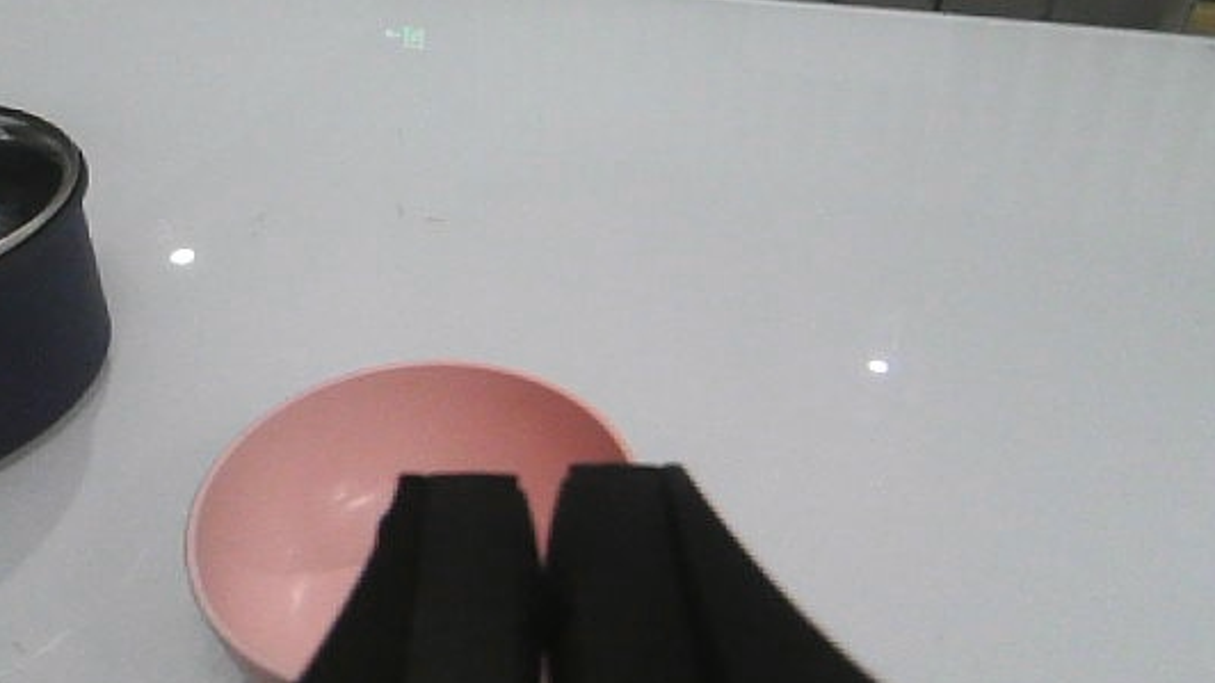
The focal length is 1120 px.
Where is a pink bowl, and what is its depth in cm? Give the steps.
Pixel: (291, 503)
Edge pixels: (196, 593), (562, 391)
Apparent span = sqrt((562 - 196)**2 + (593 - 391)**2) = 418 px
Physical span ~ 13.4 cm
Depth = focal length * physical span / apparent span = 1120 * 13.4 / 418 = 35.9 cm
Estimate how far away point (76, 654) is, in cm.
36.1
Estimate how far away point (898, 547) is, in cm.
39.4
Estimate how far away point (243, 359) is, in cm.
48.9
